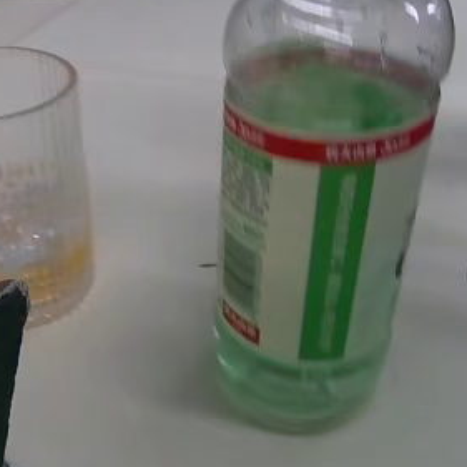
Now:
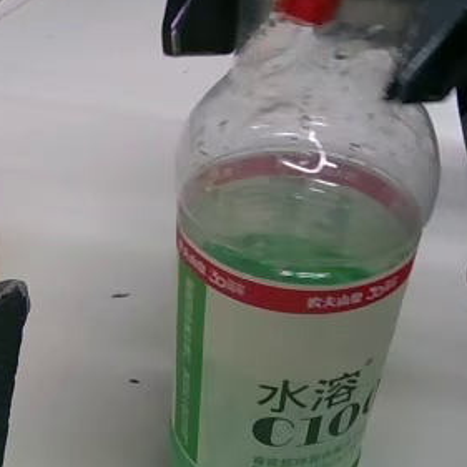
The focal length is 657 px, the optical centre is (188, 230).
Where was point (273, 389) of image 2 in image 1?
moved
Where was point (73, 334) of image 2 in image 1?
[165, 300]
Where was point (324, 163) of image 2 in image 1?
moved
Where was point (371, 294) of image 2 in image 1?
moved
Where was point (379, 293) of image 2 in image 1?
moved
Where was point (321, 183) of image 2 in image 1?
moved
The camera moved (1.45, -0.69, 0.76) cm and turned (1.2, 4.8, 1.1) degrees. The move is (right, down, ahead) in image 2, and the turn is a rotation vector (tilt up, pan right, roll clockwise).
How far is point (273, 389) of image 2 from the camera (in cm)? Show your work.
Same point in image 1: it moved, so can't triangulate
Depth by eye ≈ 16.4 cm
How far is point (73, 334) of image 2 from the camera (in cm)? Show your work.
Same point in image 1: (165, 300)
Lens distortion: small
Without the rotation = (165, 300) rotated by (-1.2, -4.8, -1.1) degrees = (111, 315)
Parallax in x = 111 - 73 = 38 px
Pixels from centre = 111 - 188 = -77 px
Depth = (focal length · move right - pixels from centre · move ahead) / parallax = (657 · 1.45 - (-77) · 0.76) / 38 = (952.65 - (-58.52)) / 38 = 1011.17 / 38 = 26.6 cm
